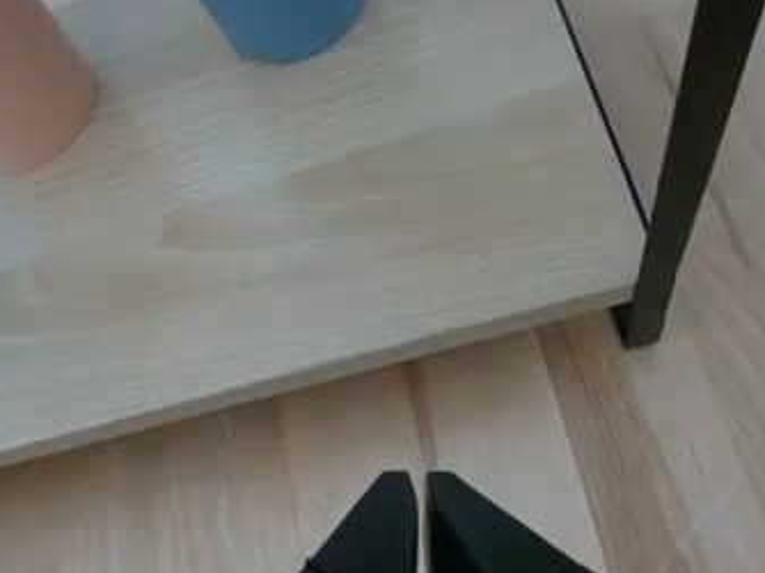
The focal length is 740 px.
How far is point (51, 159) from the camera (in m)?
0.289
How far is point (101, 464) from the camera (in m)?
0.289
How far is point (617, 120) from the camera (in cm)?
27.9
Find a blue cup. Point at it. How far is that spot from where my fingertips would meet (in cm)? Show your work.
Where the fingertips would meet: pixel (420, 511), depth ~ 11.0 cm
Blue cup: pixel (282, 5), depth ~ 23.7 cm
Forward = object depth - fingertip depth = 23.7 - 11.0 = 12.7 cm
Right of the fingertips ~ -3.2 cm
Down from the fingertips ~ -14.0 cm
Straight-line distance = sqrt(forward**2 + right**2 + down**2) = sqrt(12.7**2 + (-3.2)**2 + (-14.0)**2) = 19.2 cm
